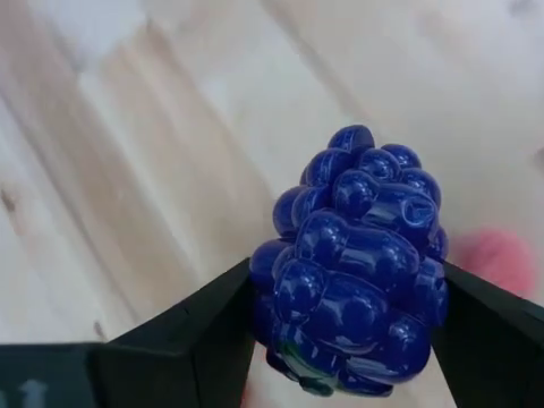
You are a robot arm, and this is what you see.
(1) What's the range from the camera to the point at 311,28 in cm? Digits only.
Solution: 14.9
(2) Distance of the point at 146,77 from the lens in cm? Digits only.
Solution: 16.4
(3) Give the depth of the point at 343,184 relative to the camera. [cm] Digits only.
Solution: 8.3
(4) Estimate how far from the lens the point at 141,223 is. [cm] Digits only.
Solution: 15.8
